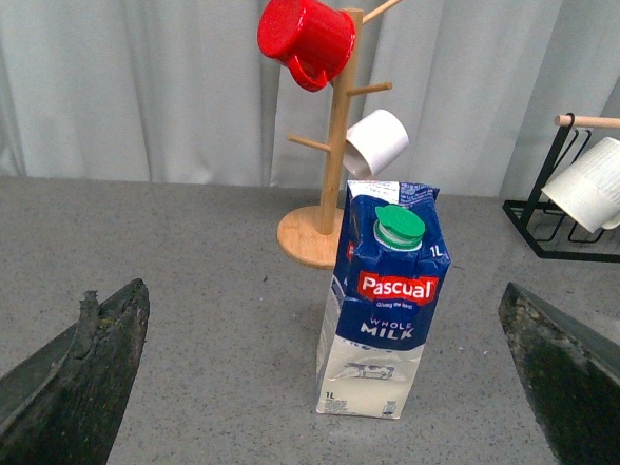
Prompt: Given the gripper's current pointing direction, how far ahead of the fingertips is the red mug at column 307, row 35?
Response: 33.2 cm.

